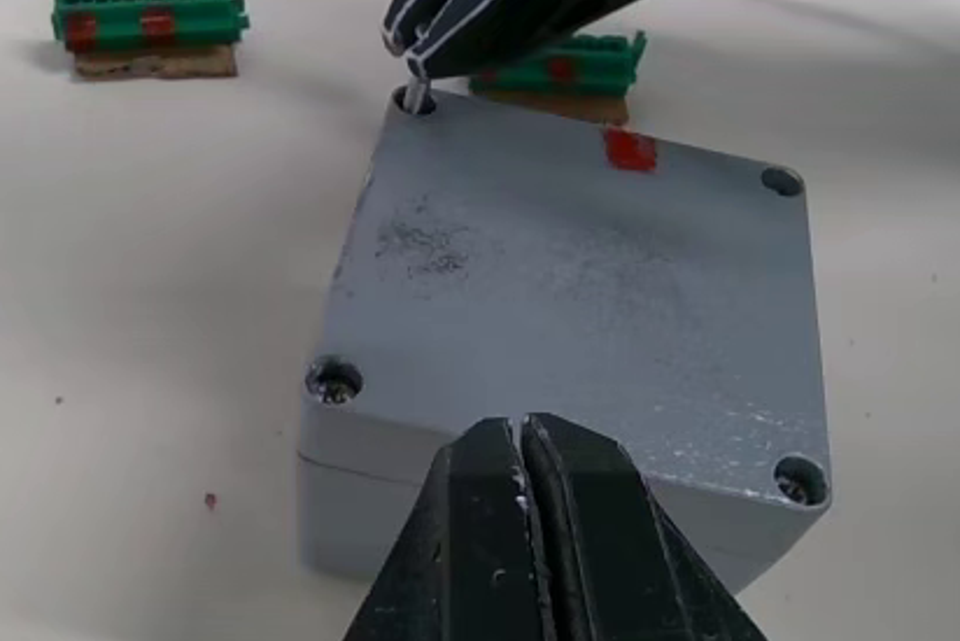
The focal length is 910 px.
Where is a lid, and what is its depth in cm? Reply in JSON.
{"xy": [583, 294], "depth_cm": 12.9}
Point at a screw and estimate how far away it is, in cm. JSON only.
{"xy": [418, 92], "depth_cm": 14.3}
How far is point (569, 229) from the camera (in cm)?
13.6
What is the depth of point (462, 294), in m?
0.13
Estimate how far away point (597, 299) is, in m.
0.13
